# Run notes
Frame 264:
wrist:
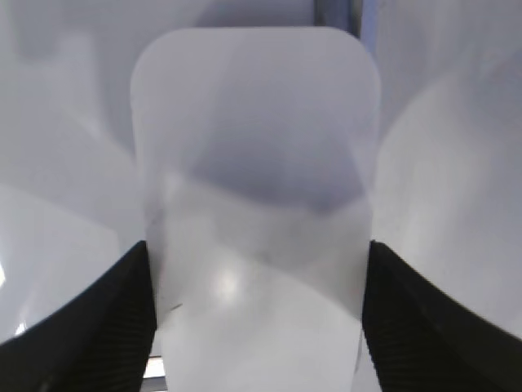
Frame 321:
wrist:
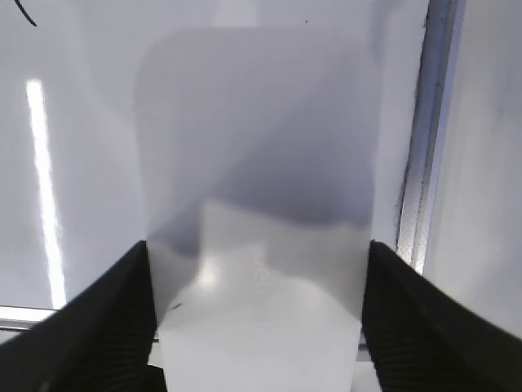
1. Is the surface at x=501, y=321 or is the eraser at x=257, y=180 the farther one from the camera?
The surface at x=501, y=321.
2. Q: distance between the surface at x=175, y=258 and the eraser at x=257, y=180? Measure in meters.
Roughly 0.032 meters.
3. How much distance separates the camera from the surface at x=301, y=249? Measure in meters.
Roughly 0.112 meters.
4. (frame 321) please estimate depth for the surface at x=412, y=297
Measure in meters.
Roughly 0.086 meters.
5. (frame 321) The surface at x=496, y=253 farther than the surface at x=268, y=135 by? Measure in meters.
Roughly 0.161 meters.
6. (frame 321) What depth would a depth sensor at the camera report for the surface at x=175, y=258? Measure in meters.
Roughly 0.112 meters.
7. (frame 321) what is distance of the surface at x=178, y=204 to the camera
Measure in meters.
Roughly 0.108 meters.
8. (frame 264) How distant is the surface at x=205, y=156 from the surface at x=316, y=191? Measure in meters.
Roughly 0.031 meters.
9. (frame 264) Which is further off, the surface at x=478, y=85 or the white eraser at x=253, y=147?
The surface at x=478, y=85.
